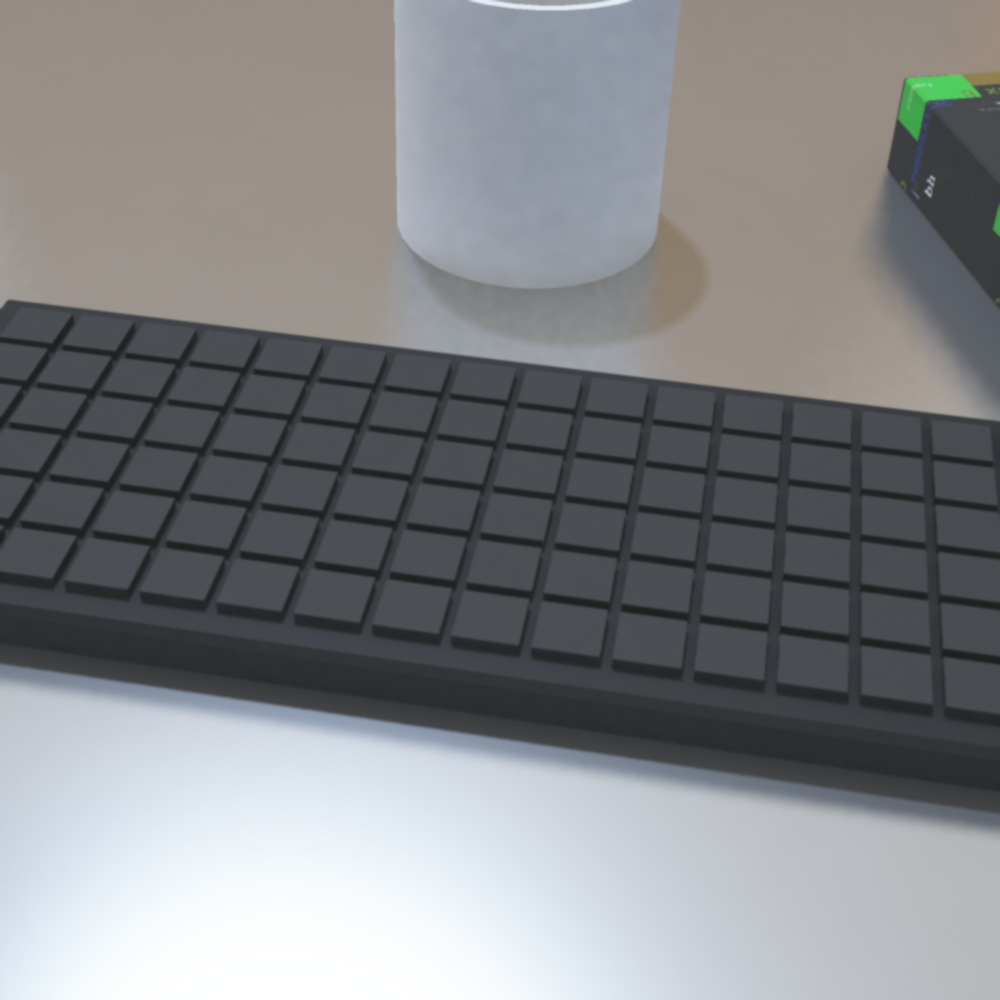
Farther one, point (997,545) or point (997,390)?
point (997,390)
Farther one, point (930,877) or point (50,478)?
point (50,478)
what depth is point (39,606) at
roughly 38.9 cm
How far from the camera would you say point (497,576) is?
roughly 39.8 cm
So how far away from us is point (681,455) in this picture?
roughly 43.7 cm
